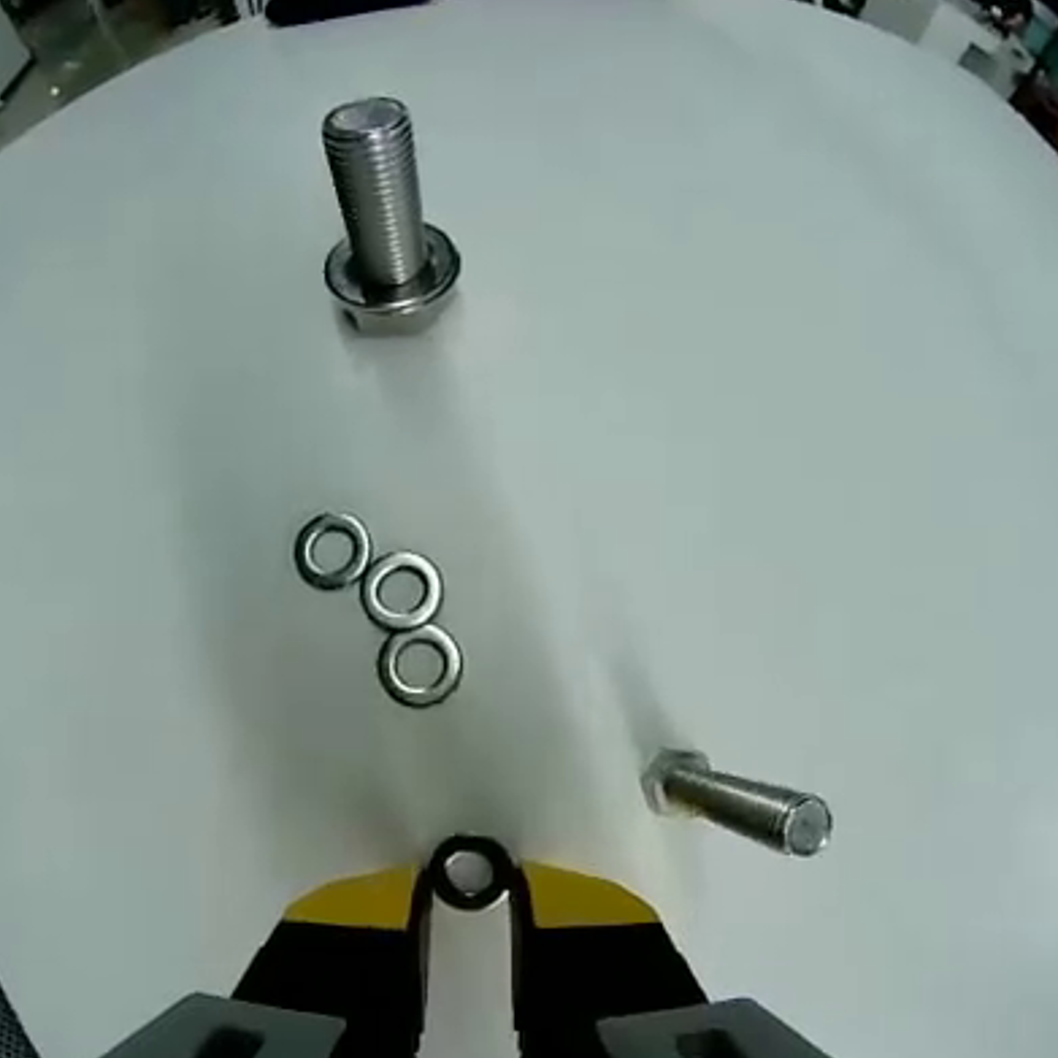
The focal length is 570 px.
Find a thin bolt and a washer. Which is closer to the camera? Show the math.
Thin bolt: pixel (366, 133), depth ≈ 8.4 cm
Washer: pixel (431, 634), depth ≈ 13.1 cm
Compare the depths: 8.4 < 13.1
Closer: thin bolt
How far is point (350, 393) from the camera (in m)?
0.143
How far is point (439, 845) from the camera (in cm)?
12.3
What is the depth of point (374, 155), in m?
0.090
